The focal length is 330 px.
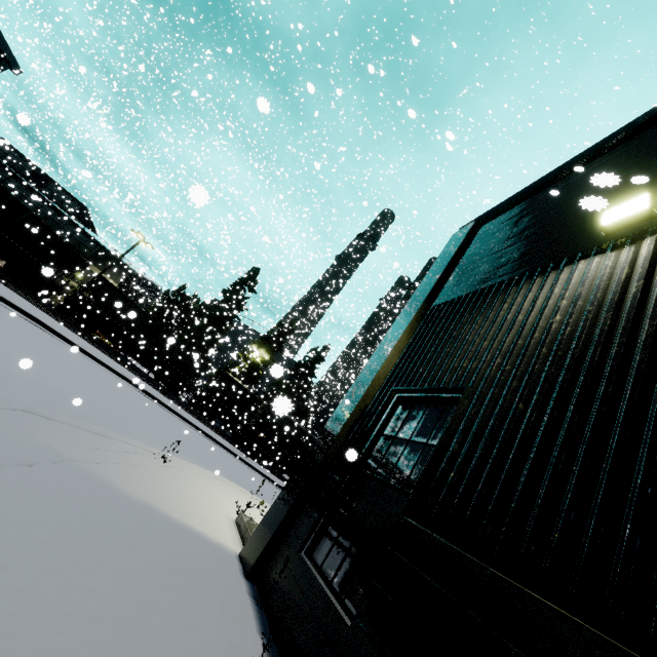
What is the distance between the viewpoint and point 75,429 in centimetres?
499

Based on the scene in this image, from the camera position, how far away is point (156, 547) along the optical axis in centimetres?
343

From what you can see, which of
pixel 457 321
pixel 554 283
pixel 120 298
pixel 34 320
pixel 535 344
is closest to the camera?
pixel 535 344

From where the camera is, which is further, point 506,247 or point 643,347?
point 506,247

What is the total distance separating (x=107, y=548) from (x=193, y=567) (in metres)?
1.14

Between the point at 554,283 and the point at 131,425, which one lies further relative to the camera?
the point at 131,425

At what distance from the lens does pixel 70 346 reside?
15312 millimetres

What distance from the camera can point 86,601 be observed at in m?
2.19

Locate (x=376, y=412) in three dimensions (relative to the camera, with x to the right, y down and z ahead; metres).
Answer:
(0.74, 1.29, 5.08)

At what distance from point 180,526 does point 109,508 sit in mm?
1227

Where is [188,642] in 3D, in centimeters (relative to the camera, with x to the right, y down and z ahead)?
(-107, 239, 250)

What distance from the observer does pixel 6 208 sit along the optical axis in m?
21.5

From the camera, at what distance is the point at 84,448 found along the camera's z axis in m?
4.52

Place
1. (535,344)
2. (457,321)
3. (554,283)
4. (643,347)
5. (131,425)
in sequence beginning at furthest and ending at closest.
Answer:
1. (131,425)
2. (457,321)
3. (554,283)
4. (535,344)
5. (643,347)

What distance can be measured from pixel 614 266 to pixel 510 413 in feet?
6.05

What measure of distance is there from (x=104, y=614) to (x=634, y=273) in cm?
499

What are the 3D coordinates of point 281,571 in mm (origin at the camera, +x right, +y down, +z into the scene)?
(-572, 2974, 4023)

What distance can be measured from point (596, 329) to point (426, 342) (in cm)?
260

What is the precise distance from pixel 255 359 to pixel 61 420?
3487cm

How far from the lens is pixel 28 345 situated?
9602mm

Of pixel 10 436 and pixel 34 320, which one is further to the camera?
pixel 34 320

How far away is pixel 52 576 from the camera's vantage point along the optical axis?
7.14 feet

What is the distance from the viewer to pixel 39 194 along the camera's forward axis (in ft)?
111
